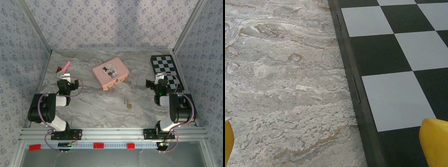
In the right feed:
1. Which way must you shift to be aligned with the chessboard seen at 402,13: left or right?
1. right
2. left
1
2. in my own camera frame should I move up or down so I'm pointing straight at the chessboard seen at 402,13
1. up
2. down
1
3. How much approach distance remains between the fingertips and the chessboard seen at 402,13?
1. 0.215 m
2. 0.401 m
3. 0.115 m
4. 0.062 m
3
